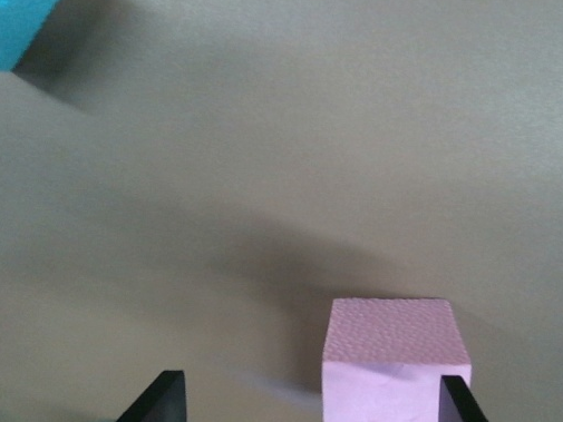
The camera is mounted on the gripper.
1. Find the left/right offset of the placed pink block at (389, 347) relative to the tips of the gripper.
Options: 3.1 cm left | 3.1 cm right
3.1 cm right
2. How far does the placed pink block at (389, 347) lie from the point of view of this shot?
Options: 18.1 cm | 11.5 cm
18.1 cm
3. Would the jaws have to travel up or down in the wrist-cam image to be aimed directly at the placed pink block at (389, 347)?
Options: down | up
up
